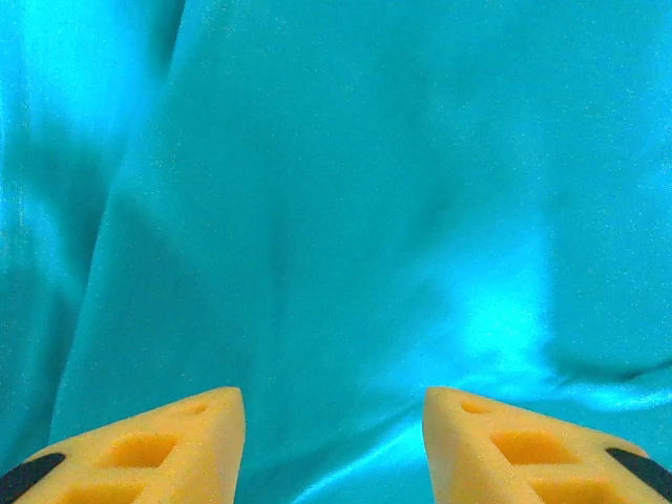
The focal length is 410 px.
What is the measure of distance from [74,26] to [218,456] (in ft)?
0.344

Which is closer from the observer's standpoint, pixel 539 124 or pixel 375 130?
pixel 375 130

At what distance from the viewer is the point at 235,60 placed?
0.381ft

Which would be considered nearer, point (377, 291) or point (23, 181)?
point (23, 181)

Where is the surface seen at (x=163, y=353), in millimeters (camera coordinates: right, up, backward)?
(-49, -29, -121)

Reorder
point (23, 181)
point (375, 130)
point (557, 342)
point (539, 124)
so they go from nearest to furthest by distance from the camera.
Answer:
point (23, 181) < point (375, 130) < point (539, 124) < point (557, 342)

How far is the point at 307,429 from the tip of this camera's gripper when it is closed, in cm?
6.0

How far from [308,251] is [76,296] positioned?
0.217 ft

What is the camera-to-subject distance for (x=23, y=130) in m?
0.099

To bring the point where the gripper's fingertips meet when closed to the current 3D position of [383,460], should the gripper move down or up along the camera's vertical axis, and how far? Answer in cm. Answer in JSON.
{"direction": "down", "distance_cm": 4.6}

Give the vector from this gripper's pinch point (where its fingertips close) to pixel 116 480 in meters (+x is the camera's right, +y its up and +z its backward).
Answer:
(-0.031, 0.003, 0.035)

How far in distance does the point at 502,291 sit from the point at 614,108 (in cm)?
9.7

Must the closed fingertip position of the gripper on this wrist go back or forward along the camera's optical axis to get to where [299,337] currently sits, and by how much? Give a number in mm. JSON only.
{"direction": "forward", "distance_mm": 43}

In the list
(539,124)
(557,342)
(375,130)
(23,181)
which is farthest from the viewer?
(557,342)

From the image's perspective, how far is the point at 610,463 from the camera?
5.9cm

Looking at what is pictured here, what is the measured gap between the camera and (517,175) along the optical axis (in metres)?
0.163

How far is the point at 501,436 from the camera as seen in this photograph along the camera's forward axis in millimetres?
70

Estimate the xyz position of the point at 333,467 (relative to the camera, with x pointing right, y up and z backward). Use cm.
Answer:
(0.1, -8.0, -15.2)

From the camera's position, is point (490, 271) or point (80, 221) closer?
point (80, 221)

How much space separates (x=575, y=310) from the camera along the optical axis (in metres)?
0.192

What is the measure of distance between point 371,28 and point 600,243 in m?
0.144

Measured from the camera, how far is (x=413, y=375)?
16.0 cm

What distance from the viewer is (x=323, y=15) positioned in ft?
0.406

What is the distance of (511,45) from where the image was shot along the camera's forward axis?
0.153 meters

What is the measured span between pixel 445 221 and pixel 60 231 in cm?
12.3

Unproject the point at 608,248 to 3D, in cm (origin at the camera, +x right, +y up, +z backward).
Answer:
(13.2, 0.2, -19.4)

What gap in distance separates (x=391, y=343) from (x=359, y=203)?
5.4cm
